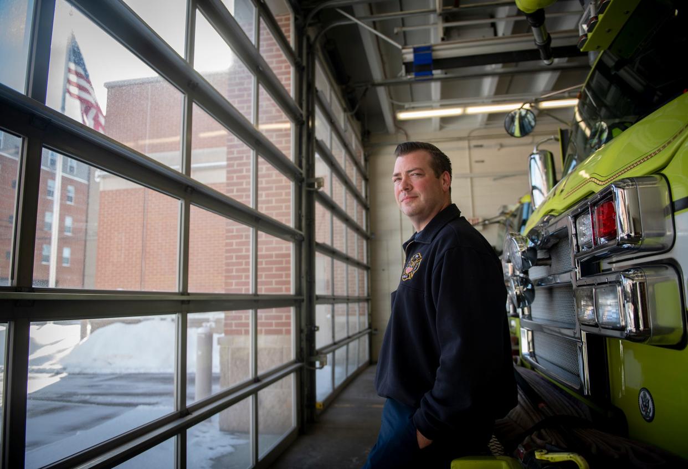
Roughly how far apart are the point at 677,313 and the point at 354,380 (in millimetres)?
7523

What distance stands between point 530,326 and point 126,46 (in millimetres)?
3035

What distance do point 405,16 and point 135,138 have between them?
16.7 ft

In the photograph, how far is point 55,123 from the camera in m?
1.94

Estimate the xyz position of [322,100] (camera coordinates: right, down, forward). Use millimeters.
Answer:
(-322, -1971, 6836)

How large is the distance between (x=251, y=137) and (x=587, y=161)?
273 cm

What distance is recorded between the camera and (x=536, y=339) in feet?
10.5

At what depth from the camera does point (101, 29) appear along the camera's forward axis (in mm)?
2383

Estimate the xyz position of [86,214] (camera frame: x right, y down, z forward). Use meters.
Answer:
(-1.24, -0.10, 2.24)

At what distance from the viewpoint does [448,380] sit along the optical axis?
5.09ft

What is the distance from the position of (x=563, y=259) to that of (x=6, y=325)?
2588 mm

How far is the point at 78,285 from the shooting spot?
2.14 meters

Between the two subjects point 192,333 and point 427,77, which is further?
point 427,77

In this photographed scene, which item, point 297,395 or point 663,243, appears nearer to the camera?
point 663,243

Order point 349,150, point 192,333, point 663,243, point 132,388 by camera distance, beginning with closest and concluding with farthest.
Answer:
point 663,243 < point 132,388 < point 192,333 < point 349,150

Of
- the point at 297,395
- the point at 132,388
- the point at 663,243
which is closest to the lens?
the point at 663,243

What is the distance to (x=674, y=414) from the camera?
1.57 m

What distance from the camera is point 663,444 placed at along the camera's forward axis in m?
1.64

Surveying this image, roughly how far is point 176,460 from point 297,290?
8.86 ft

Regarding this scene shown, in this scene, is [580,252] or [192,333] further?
[192,333]

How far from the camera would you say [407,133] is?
11.7 m

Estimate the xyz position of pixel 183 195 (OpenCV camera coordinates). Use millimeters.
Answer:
(-1037, -250, 2996)

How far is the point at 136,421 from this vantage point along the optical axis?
8.19 feet
